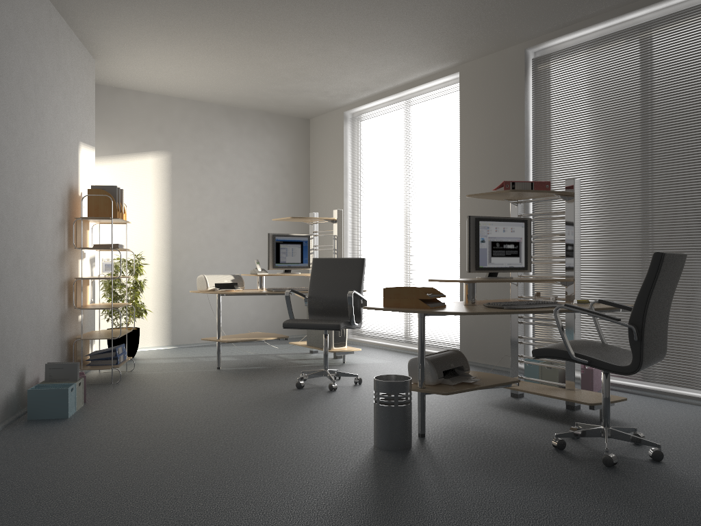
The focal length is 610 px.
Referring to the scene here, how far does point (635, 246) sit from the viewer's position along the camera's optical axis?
4.72 meters

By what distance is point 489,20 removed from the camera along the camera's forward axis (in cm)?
500

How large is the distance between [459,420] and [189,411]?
1.79 meters

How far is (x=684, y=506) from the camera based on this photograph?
8.13 feet

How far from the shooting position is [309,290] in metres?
5.26

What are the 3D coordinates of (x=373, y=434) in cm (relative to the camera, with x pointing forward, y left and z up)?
(353, -13, -100)

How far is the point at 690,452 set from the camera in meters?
3.19

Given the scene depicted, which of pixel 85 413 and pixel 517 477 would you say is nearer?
pixel 517 477

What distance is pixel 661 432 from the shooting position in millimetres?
3566

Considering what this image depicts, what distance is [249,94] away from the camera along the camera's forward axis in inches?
281

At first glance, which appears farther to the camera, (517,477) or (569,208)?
(569,208)

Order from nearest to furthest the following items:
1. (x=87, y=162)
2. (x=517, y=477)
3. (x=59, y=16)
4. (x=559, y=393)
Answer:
(x=517, y=477) → (x=559, y=393) → (x=59, y=16) → (x=87, y=162)

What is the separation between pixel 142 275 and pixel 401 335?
3072 mm

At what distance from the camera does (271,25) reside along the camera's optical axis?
200 inches

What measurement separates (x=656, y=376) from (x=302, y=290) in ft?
10.2

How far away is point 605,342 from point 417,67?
3.72m

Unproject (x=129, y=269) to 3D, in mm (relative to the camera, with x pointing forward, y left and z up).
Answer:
(6627, 2418, -71)

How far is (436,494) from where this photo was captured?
8.54ft

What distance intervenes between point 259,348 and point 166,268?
1.46m

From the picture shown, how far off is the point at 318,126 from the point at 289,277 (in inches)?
81.8

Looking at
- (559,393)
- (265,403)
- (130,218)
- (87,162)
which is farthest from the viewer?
(130,218)

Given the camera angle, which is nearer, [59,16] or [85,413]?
[85,413]

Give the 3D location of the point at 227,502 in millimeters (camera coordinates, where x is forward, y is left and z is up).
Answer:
(2525, 511, -995)
